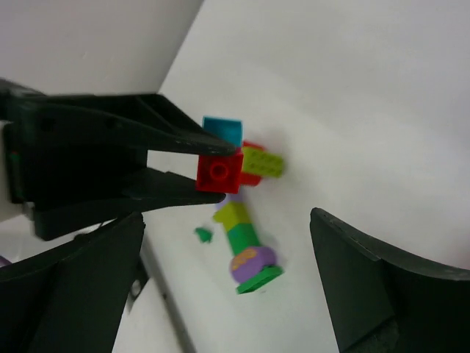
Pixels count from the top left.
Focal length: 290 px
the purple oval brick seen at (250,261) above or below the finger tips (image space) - Below.
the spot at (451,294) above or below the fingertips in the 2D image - Below.
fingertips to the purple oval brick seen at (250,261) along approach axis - 9 centimetres.
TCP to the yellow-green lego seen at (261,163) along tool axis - 18 centimetres.
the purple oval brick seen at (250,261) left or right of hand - Right.
